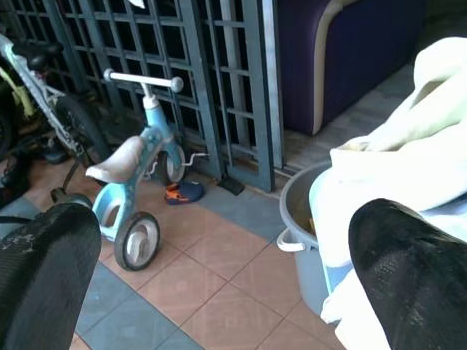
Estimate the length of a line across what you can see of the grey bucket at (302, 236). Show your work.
Real size: about 31.2 cm
Edge pixels: (302, 297), (303, 170)
Apparent size = sqrt((303 - 302)^2 + (297 - 170)^2) = 127 px
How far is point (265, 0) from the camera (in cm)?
108.0
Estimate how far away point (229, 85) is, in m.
1.23
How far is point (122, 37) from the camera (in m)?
1.43
